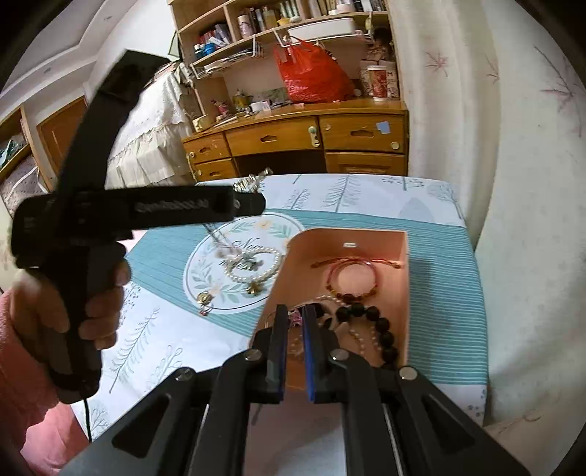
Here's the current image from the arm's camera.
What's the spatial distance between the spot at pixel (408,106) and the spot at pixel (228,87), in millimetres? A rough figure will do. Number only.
1271

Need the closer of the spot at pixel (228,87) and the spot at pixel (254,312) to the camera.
spot at pixel (254,312)

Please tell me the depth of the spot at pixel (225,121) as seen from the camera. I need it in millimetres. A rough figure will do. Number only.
1070

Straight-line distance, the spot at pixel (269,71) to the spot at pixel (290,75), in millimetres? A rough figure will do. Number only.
496

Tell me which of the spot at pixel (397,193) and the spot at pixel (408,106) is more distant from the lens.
spot at pixel (408,106)

